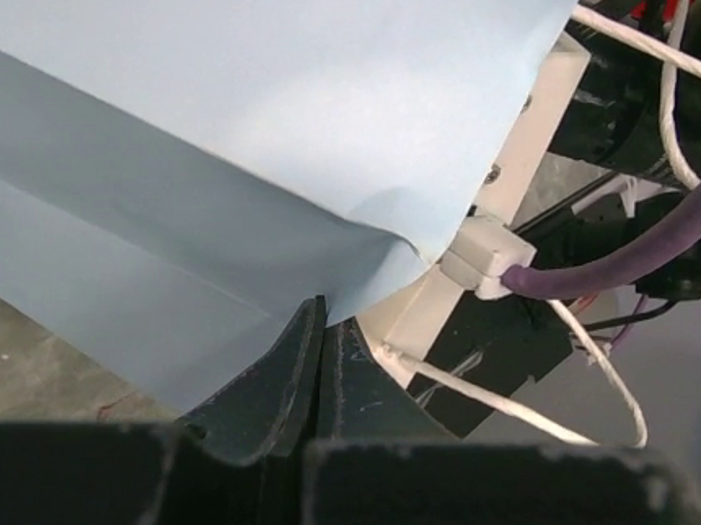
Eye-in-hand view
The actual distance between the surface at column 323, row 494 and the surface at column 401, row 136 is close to 112 mm.
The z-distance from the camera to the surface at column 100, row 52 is 152 mm.
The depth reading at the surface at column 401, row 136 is 137 mm.
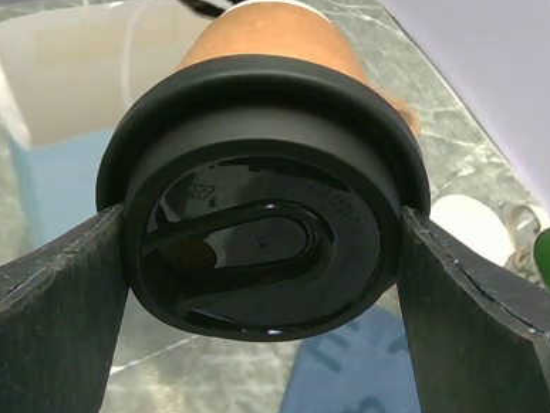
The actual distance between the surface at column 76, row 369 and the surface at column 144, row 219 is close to 36 mm.
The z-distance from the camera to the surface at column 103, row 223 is 132 mm.
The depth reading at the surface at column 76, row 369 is 113 mm.
